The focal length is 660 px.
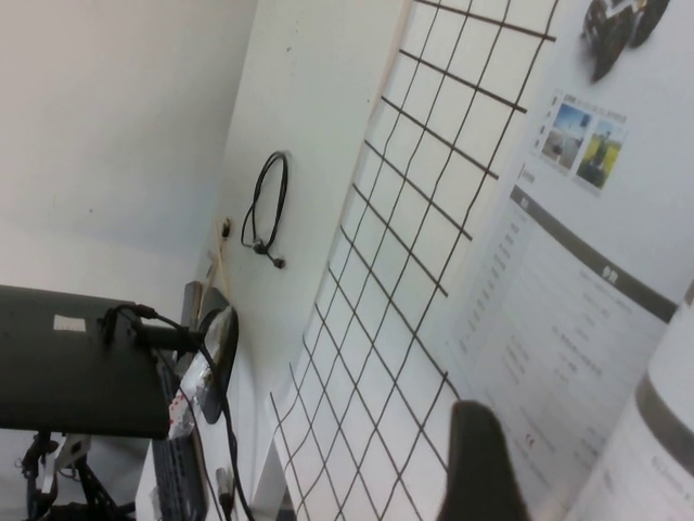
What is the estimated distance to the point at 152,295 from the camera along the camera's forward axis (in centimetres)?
148.9

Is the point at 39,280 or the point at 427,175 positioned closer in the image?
the point at 427,175

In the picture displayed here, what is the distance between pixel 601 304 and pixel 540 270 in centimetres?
4.9

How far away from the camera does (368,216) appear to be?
0.565 metres

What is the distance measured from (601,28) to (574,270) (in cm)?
12.3

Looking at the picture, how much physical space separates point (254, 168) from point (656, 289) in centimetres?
77.5

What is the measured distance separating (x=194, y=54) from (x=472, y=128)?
0.943m

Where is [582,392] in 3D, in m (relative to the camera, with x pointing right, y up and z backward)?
(0.107, -0.053, -0.298)

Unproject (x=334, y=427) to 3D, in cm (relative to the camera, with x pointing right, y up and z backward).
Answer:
(-0.9, -12.8, -55.4)

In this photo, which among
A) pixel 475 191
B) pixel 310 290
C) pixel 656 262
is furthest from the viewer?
pixel 310 290

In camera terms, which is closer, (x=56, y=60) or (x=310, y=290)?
(x=310, y=290)

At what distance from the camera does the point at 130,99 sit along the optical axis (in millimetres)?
1254

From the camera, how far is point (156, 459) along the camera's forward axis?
4.020 ft

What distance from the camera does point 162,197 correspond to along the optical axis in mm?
1372

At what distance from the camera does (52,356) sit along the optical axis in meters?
0.854

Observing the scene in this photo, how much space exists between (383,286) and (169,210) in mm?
975

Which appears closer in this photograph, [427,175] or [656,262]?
[656,262]

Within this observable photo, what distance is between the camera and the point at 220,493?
0.835 m

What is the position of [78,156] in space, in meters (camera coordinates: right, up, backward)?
(-0.517, 0.229, -1.287)

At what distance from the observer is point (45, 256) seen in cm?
137.6

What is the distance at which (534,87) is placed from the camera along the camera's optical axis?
37.7 cm

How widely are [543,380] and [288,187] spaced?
526 millimetres

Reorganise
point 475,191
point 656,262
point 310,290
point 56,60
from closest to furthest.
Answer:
point 656,262 < point 475,191 < point 310,290 < point 56,60
